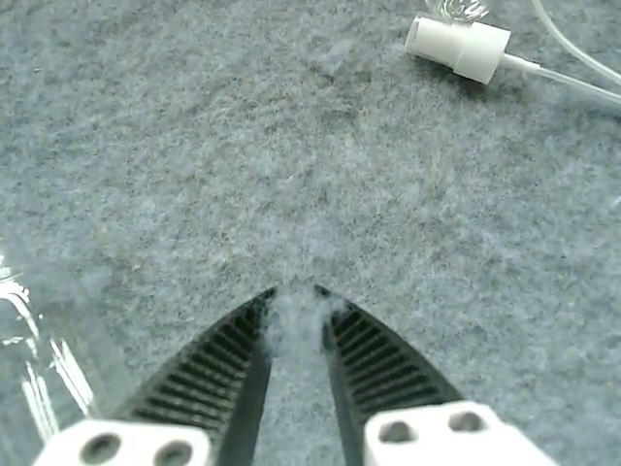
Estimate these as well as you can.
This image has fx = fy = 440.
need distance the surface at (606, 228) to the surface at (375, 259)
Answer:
~97mm
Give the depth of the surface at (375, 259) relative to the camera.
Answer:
~177mm
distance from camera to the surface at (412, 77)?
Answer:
~206mm
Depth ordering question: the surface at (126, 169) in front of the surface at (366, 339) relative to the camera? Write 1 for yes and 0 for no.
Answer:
0
